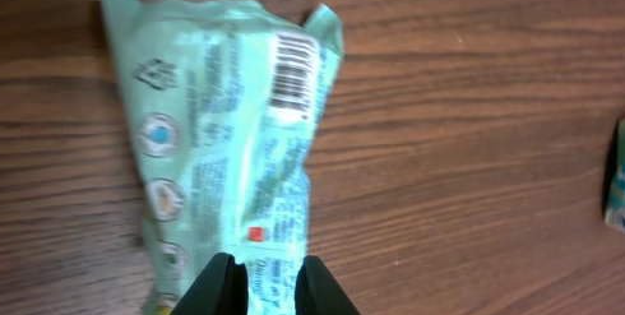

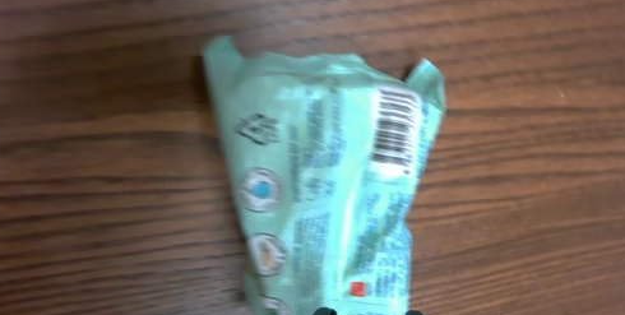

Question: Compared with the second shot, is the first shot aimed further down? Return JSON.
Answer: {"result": "yes"}

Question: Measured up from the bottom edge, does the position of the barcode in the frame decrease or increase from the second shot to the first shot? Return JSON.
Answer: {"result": "increase"}

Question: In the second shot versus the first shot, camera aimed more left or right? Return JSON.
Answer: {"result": "left"}

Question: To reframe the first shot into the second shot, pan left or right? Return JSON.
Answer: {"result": "left"}

